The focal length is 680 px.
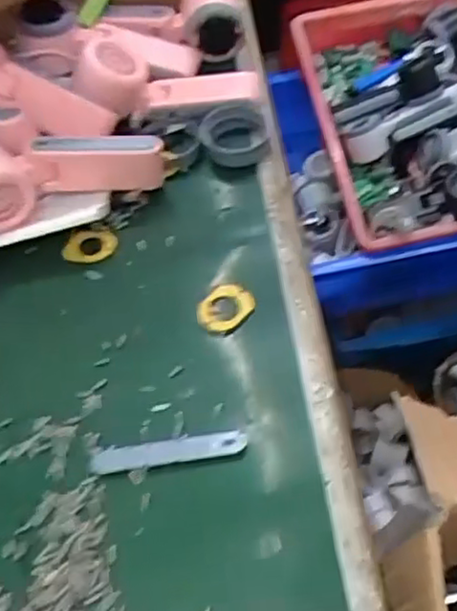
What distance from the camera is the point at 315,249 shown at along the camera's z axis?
986 mm

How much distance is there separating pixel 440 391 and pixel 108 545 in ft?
2.149

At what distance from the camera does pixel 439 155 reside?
2.993 feet

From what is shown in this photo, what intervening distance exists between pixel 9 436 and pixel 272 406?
0.575ft

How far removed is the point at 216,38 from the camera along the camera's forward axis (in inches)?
26.25

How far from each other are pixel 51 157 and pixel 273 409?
26.7 centimetres

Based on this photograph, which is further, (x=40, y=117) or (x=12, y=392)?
(x=40, y=117)

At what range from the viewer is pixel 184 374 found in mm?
472

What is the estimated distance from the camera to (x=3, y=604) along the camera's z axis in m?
0.396

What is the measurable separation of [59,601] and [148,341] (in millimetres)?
179

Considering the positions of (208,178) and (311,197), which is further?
(311,197)

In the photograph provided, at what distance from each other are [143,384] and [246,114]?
27.6 centimetres

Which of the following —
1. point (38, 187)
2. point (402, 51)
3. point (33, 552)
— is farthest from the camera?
point (402, 51)

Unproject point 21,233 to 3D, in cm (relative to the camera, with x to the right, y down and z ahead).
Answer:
(-15.5, -5.4, 52.8)

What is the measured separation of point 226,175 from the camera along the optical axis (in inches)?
23.14

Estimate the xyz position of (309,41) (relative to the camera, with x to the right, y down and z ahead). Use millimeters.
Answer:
(129, -419, 1079)

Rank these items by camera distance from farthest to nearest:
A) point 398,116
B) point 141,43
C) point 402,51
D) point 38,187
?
point 402,51 > point 398,116 > point 141,43 > point 38,187

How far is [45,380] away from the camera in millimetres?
484

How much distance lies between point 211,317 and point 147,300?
0.052m

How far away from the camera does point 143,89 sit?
61.1 centimetres

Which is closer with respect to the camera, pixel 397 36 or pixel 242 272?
pixel 242 272

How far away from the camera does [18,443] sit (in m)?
0.457

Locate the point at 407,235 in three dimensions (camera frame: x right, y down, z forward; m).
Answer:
(0.231, -0.091, 0.862)
